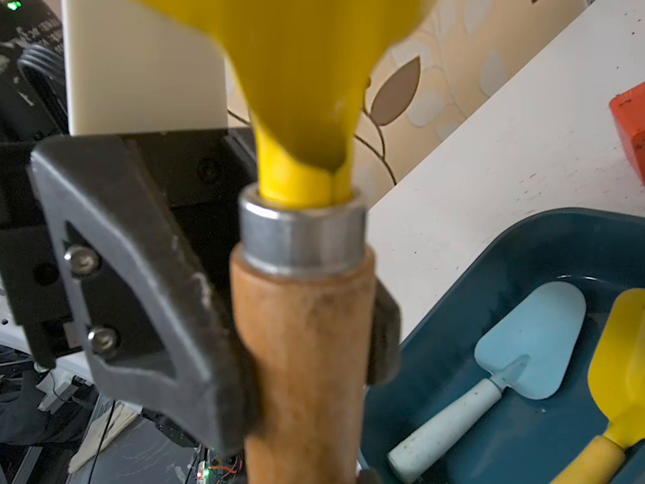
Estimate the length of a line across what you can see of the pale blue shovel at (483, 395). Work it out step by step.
Real size ≈ 18.5 cm
Edge pixels: (396, 474), (585, 303)
Size in pixels = √((585 − 396)² + (474 − 303)²) = 255 px
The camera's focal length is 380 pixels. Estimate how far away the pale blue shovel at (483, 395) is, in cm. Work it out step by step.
Distance from the camera = focal length × real size ÷ size in pixels = 380 × 18.5 ÷ 255 = 27.6 cm
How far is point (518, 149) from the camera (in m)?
0.447
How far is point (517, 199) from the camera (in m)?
0.405
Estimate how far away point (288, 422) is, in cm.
6.2
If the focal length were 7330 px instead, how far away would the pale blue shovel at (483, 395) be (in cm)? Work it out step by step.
Distance from the camera = focal length × real size ÷ size in pixels = 7330 × 18.5 ÷ 255 = 531.8 cm
